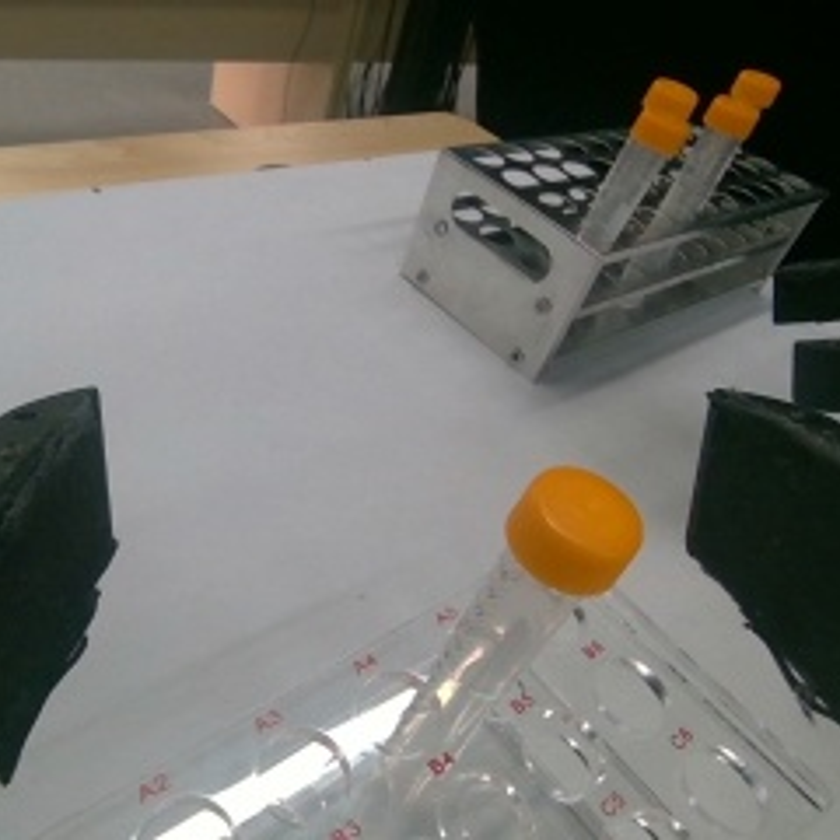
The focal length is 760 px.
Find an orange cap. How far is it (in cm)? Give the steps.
Pixel: (572, 519)
Opposite edges: (524, 498), (626, 566)
Apparent span = sqrt((626 - 524)^2 + (566 - 498)^2) = 123 px
Physical span ≈ 2.0 cm
Distance = focal length * physical span / apparent span = 760 * 2.0 / 123 = 12.4 cm
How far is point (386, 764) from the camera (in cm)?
14.2
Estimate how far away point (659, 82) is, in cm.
33.8
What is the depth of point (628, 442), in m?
0.351
